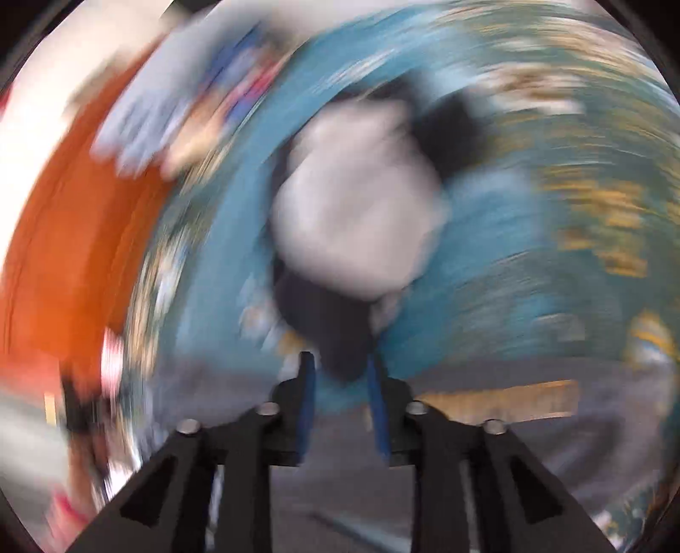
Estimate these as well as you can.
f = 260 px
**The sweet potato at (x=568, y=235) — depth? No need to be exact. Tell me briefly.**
No sweet potato in view, so I can't say.

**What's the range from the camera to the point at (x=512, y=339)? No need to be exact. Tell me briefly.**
Estimated at 175 mm.

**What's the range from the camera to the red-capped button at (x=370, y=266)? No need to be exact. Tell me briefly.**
I don't see any red-capped button in this image.

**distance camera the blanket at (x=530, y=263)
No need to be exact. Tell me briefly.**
182 mm.

